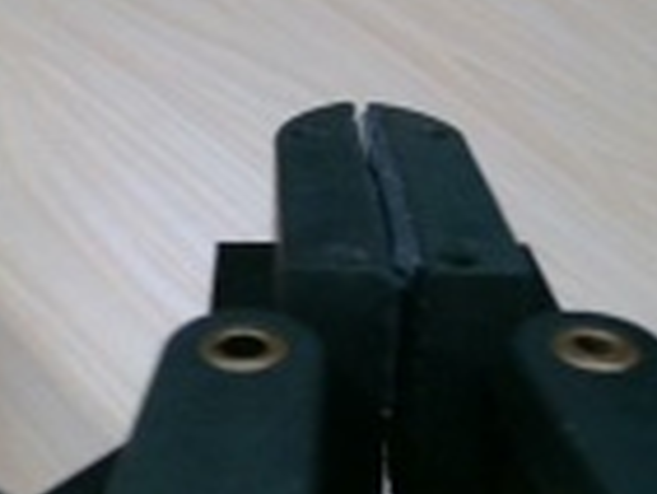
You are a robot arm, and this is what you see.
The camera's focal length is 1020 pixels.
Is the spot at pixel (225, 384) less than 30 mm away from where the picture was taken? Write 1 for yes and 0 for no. 0
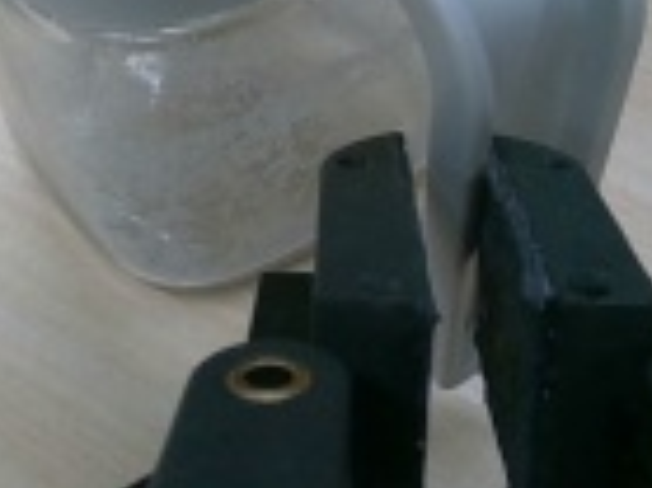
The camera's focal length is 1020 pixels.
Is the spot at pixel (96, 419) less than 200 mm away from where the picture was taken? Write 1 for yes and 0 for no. 1
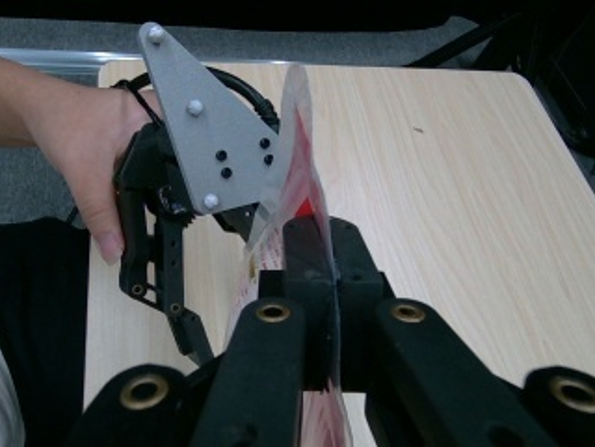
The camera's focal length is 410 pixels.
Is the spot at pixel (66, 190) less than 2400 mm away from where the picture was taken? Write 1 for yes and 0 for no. 1
